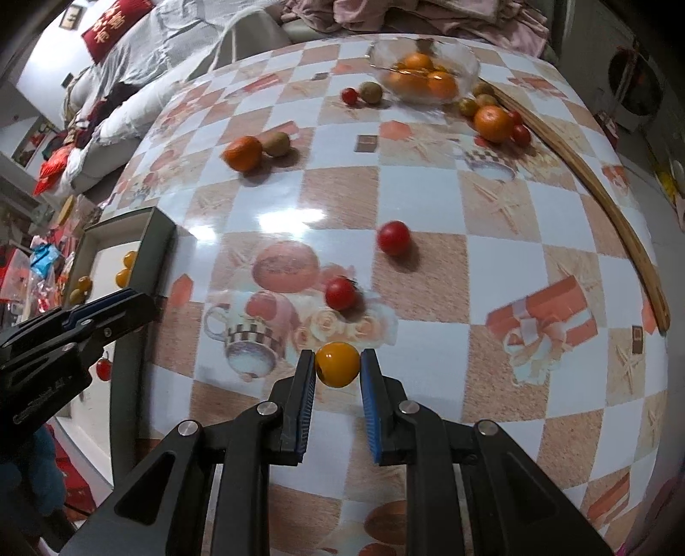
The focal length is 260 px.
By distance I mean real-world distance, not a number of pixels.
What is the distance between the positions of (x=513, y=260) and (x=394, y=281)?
9.0cm

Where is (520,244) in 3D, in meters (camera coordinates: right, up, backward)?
(0.136, 0.035, -0.158)

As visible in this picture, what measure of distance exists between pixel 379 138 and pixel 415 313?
163 mm

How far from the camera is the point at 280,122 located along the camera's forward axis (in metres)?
0.250

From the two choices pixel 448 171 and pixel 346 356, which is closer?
pixel 346 356

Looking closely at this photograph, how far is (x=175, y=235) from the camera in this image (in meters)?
0.233

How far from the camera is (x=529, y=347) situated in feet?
0.452

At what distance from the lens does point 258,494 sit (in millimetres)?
42

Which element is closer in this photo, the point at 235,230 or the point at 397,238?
the point at 397,238

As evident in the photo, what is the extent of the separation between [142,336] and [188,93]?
1.662 ft

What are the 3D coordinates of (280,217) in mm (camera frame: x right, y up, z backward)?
(-45, 61, -207)

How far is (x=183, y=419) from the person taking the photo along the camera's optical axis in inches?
6.98

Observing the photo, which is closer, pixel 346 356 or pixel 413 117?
pixel 346 356

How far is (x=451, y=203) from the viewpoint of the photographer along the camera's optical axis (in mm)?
179

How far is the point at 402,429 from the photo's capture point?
0.222 ft

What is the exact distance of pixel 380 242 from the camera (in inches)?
6.57

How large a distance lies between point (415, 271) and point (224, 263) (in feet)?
0.493
